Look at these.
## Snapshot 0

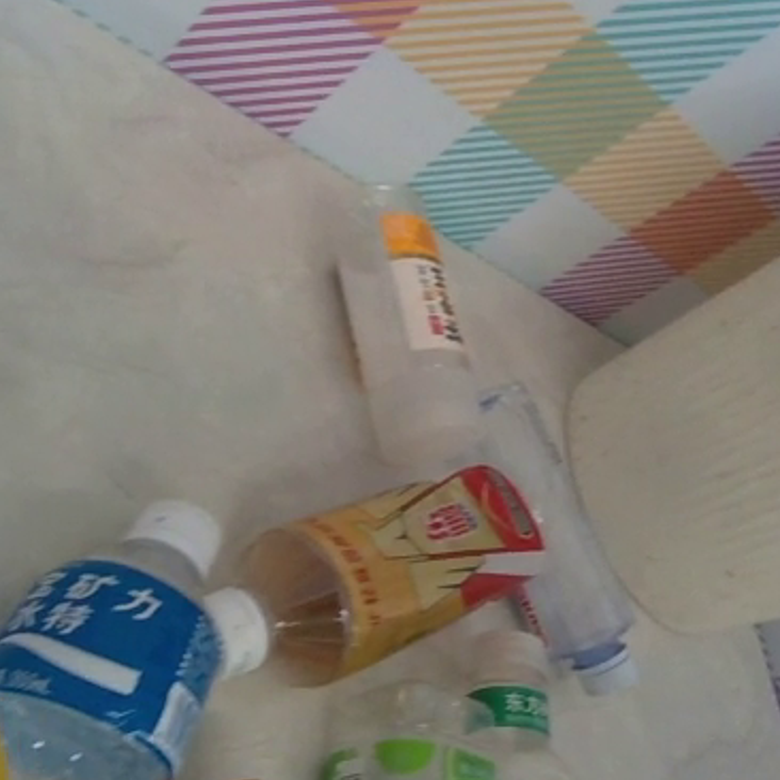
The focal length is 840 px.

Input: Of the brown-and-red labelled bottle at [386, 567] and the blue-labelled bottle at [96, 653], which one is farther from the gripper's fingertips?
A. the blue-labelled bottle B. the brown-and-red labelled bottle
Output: B.
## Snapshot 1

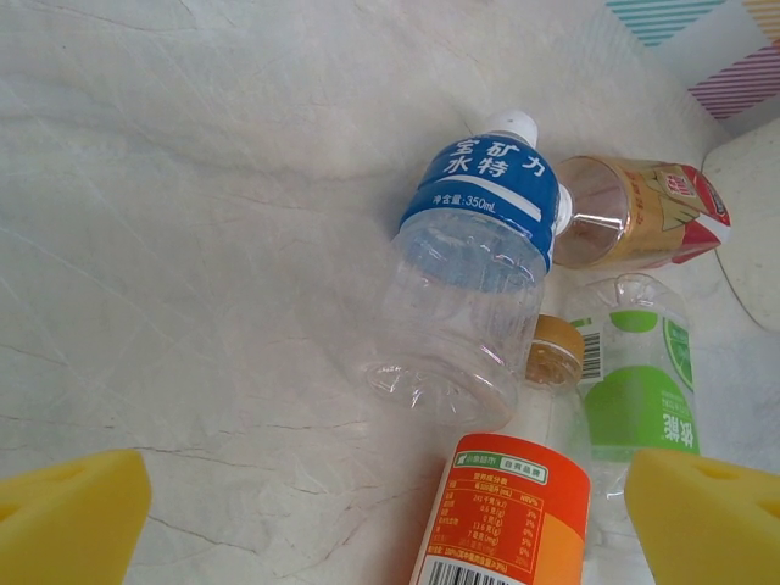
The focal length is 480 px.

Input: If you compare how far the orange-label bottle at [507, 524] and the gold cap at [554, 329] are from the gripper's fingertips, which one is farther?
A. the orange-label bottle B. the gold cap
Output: B.
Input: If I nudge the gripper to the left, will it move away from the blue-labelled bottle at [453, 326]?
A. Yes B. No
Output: A.
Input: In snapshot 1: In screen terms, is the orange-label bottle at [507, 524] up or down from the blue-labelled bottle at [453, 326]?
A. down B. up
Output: A.
